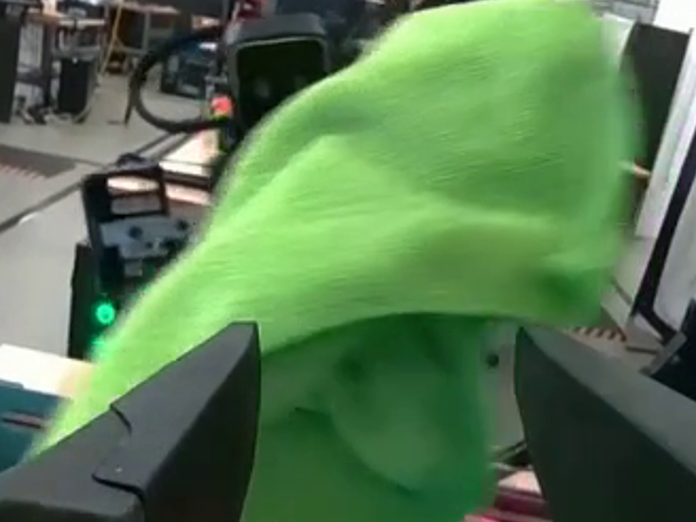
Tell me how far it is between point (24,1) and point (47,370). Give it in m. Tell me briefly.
The estimated distance from point (47,370) to point (24,1) is 5.196 meters.
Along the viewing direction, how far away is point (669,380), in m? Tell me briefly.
In this image, the depth of point (669,380) is roughly 0.673 meters.
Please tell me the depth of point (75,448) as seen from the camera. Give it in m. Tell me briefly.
Relative to the camera, point (75,448) sits at a depth of 0.065 meters.
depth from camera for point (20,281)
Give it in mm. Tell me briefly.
The distance from the camera to point (20,281) is 3063 millimeters.
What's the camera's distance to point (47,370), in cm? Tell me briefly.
The camera is separated from point (47,370) by 86.6 centimeters.
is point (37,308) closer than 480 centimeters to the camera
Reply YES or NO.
YES.
